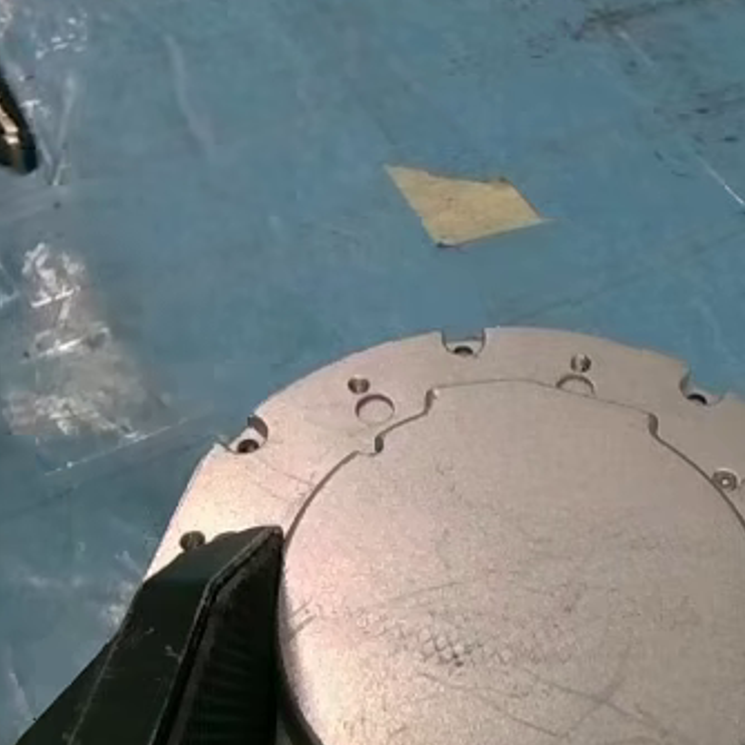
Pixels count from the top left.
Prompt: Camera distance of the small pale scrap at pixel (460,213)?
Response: I'd estimate 0.194 m.

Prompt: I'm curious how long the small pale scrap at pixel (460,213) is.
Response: Estimated 0.030 m.

